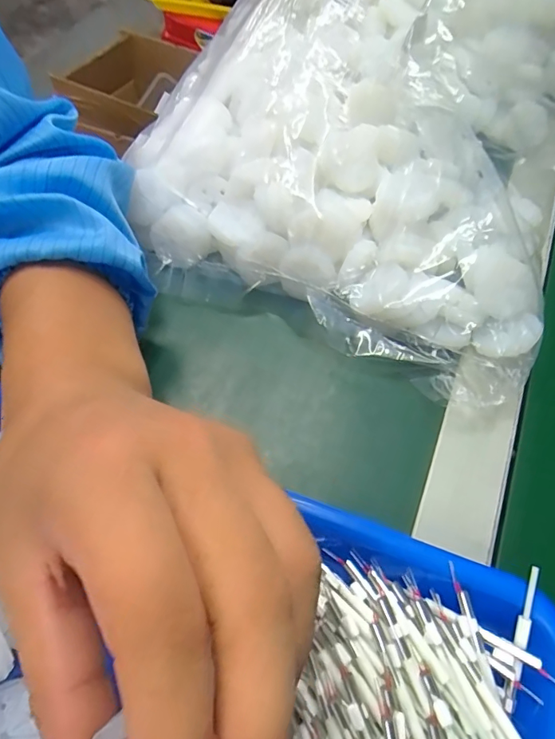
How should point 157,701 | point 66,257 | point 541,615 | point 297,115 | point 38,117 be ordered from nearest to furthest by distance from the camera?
point 157,701 → point 541,615 → point 66,257 → point 38,117 → point 297,115

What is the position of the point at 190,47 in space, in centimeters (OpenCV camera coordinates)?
(-16.4, -61.7, 86.7)

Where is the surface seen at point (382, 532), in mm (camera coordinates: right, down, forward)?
(49, 75, 212)

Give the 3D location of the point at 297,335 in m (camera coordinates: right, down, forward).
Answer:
(0.014, -0.023, 0.299)

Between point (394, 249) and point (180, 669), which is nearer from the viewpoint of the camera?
point (180, 669)

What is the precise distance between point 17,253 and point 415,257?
21.3 cm

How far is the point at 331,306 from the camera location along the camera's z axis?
287mm

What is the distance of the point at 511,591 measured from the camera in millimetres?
200

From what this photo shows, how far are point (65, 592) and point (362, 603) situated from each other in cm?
12.4

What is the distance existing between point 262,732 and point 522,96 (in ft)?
1.458

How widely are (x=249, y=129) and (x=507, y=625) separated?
1.069 feet

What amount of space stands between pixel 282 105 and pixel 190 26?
2.411ft

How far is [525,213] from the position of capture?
32.7cm

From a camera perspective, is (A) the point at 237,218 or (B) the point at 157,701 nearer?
(B) the point at 157,701

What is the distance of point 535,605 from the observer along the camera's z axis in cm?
19.5

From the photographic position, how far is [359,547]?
213 mm

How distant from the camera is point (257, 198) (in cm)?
29.5

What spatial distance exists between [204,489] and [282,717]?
0.180ft

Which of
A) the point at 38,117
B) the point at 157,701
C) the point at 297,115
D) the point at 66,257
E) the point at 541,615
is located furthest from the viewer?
the point at 297,115

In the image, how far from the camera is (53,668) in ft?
0.423

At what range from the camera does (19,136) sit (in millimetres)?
252

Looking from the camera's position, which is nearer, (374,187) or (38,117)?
(38,117)

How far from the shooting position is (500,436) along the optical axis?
0.864ft
